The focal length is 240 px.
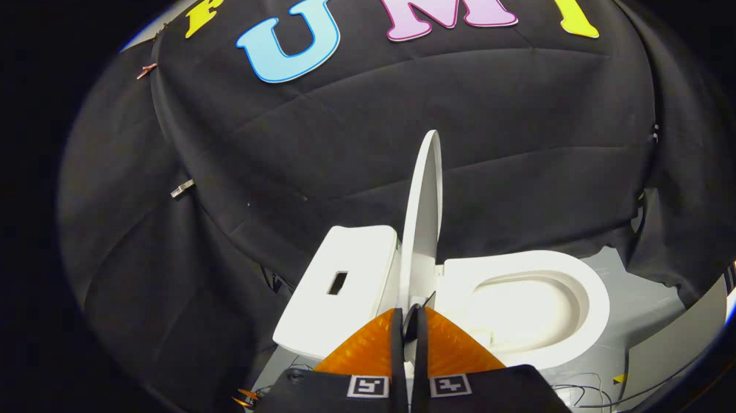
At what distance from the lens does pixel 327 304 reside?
43.4 centimetres

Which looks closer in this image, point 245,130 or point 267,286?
point 245,130

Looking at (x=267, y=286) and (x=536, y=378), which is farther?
(x=267, y=286)

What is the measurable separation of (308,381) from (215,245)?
113.6 centimetres

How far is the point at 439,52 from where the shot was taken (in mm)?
496

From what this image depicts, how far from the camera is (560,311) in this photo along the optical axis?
43.9 cm

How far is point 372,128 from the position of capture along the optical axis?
0.67m

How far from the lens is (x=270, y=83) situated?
0.62 meters

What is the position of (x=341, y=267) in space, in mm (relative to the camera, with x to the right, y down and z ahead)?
(-64, 155, 528)

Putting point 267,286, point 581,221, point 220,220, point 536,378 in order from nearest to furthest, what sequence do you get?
1. point 536,378
2. point 581,221
3. point 220,220
4. point 267,286

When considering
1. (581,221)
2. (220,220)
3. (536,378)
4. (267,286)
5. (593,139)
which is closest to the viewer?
(536,378)

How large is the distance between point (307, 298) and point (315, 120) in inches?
22.08

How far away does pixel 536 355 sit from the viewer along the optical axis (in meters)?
0.31

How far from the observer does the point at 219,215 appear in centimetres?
91.7

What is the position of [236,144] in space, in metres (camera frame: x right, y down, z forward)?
(-0.489, -0.260, 0.763)

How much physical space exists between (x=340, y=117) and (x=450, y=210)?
50.5 cm

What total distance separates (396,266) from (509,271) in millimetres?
287

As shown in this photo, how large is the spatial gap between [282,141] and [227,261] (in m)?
0.72

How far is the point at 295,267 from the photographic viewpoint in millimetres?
1102

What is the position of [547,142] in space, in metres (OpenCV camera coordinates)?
(0.544, -0.244, 0.572)

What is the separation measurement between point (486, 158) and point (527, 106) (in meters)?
0.23

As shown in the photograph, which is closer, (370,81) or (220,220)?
(370,81)

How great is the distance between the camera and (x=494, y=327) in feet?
1.92
